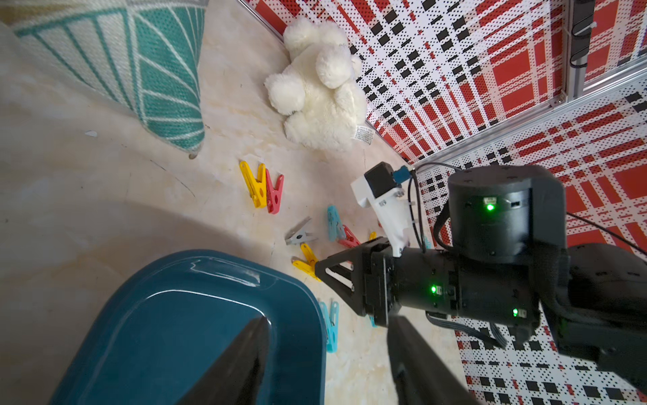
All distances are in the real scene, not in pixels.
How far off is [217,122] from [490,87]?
0.709 metres

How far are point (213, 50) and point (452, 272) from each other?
0.373m

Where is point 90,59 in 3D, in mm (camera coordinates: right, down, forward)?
(-110, -61, 105)

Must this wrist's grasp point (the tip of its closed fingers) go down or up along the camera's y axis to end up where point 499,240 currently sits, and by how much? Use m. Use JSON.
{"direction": "up", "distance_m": 0.024}

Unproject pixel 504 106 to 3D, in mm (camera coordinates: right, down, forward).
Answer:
(532, -263, 678)

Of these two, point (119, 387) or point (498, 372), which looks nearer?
point (119, 387)

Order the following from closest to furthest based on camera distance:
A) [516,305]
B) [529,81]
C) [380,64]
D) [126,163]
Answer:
[516,305] → [126,163] → [380,64] → [529,81]

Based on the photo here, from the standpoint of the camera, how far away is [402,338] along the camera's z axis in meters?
0.078

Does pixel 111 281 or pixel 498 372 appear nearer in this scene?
pixel 111 281

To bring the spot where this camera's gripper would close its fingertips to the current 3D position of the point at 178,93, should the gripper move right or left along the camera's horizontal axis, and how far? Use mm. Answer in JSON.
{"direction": "left", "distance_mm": 84}

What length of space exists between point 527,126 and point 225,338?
0.927m

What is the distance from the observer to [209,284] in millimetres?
196

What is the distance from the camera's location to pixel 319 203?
0.368 metres

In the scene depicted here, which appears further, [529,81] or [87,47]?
[529,81]

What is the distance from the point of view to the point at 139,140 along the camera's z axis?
0.204 m

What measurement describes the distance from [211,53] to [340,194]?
10.85 inches

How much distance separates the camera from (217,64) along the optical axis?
30.0 centimetres

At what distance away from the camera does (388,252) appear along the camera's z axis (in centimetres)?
21.6

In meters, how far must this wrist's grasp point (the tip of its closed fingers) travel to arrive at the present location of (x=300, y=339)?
0.147

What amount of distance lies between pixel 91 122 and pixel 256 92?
199 mm

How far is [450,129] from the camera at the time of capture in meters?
0.758

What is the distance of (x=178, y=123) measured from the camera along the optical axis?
0.131 metres

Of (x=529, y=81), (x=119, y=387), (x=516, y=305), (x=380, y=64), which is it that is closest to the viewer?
(x=119, y=387)

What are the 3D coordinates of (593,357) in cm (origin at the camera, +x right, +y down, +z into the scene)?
(17.2, 9.6, 14.6)

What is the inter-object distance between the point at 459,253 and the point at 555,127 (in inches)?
30.07

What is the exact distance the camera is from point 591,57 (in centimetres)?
54.4

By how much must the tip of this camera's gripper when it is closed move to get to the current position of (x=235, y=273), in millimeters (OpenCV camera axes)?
(-72, 3, 84)
